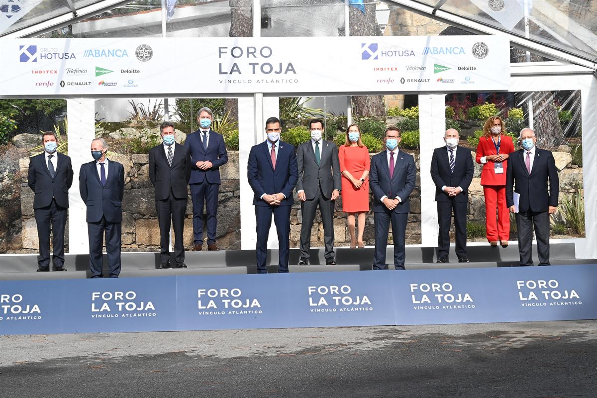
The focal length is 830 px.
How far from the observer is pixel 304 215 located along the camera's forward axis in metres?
9.41

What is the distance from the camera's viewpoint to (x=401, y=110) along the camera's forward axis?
37.6 feet

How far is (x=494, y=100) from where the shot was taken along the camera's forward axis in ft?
37.4

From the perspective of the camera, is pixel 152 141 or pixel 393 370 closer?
pixel 393 370

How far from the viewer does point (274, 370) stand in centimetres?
544

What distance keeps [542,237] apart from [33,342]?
520cm

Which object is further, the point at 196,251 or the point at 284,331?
the point at 196,251

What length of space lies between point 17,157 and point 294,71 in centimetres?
395

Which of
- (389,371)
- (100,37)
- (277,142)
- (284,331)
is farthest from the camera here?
(100,37)

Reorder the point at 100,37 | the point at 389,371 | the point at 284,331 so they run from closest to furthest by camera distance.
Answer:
the point at 389,371 < the point at 284,331 < the point at 100,37

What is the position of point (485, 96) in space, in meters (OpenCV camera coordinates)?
(2.57, -1.41, 11.35)

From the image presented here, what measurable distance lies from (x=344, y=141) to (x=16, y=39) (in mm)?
4563

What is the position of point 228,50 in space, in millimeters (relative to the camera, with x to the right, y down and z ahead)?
(-926, -1960, 10930)

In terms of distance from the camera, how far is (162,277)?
740 cm

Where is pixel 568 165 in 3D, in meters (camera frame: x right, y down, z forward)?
(3.83, -0.47, 11.70)

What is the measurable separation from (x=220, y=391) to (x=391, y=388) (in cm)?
100

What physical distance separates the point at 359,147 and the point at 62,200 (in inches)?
138

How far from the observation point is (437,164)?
959 cm

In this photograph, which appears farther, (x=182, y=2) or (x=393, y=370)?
(x=182, y=2)

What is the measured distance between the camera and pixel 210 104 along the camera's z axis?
36.4 feet

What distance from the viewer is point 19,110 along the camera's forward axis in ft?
36.1

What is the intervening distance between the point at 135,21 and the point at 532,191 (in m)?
5.73

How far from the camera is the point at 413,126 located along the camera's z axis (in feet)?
38.0
